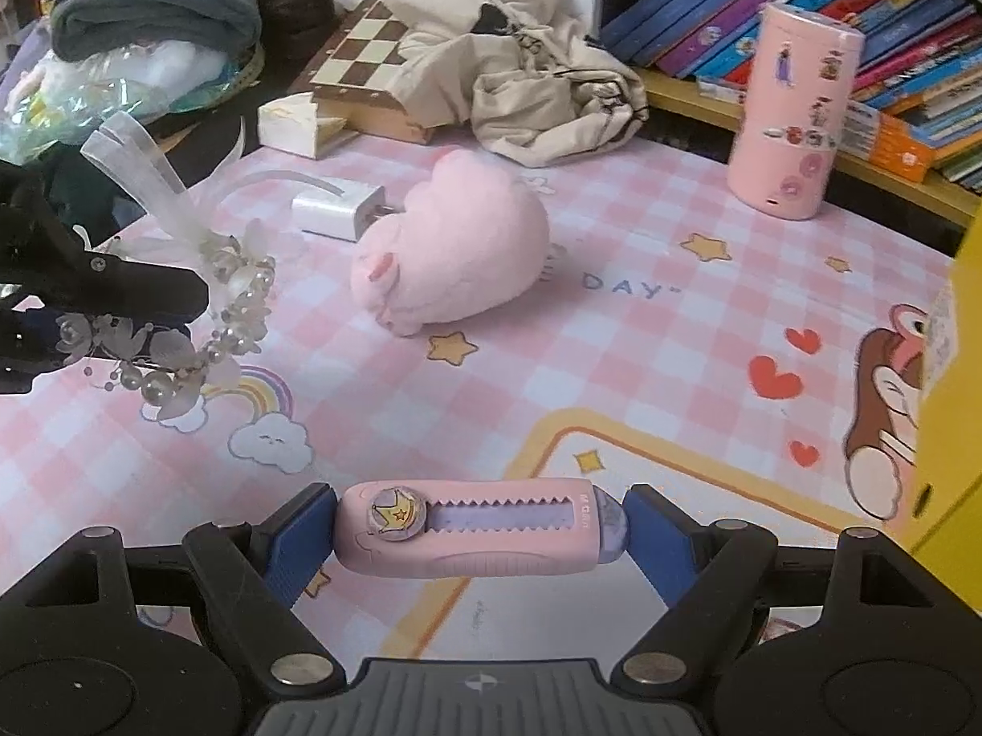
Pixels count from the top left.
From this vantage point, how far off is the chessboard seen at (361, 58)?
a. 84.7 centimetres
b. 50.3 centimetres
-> b
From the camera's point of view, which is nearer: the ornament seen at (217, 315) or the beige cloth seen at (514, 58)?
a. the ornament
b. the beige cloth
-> a
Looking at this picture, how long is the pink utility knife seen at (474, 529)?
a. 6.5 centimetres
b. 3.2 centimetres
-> a
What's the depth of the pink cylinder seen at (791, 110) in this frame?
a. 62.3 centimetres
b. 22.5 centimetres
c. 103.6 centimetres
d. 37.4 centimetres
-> d
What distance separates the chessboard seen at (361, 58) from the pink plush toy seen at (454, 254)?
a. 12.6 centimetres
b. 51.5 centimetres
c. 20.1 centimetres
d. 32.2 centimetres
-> d
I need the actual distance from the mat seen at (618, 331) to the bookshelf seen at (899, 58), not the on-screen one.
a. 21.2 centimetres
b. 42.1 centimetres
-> b
